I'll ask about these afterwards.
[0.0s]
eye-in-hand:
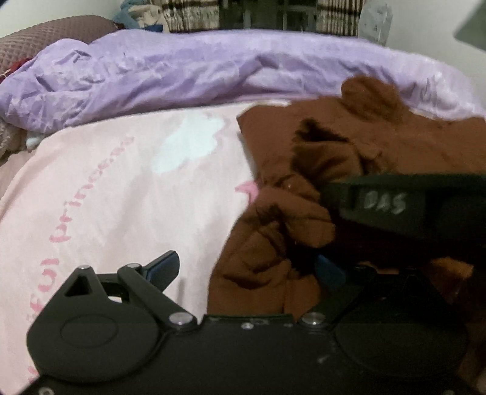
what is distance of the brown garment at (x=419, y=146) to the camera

205 millimetres.

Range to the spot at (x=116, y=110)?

I'd estimate 375 millimetres.

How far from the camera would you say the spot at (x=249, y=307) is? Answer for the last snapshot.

126 millimetres, roughly.

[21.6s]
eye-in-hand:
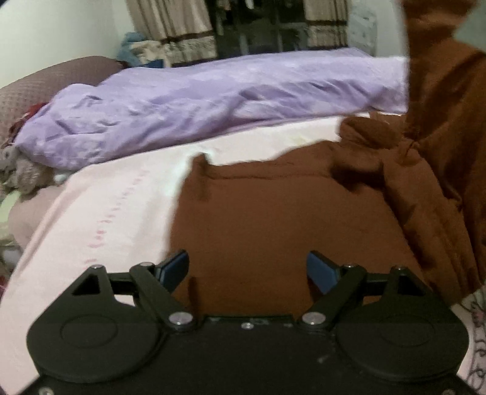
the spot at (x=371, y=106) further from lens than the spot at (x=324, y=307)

Yes

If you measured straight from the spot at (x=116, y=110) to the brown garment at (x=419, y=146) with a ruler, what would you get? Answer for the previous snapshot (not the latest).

It's about 507 millimetres.

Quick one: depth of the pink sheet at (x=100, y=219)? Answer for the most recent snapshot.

Close to 347 millimetres.

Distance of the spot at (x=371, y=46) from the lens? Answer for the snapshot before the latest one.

547 millimetres, roughly.

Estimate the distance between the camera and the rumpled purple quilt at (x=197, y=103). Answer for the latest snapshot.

Maybe 559 millimetres.

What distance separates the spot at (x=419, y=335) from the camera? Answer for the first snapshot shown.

I'd say 41 millimetres.

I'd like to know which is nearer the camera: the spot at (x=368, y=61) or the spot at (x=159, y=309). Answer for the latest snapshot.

the spot at (x=159, y=309)

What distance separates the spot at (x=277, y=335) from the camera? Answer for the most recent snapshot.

54 millimetres, roughly.

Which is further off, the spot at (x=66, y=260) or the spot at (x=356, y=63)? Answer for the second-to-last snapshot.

The spot at (x=356, y=63) is the farther one.

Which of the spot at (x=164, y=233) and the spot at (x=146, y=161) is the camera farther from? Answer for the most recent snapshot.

The spot at (x=146, y=161), by depth.

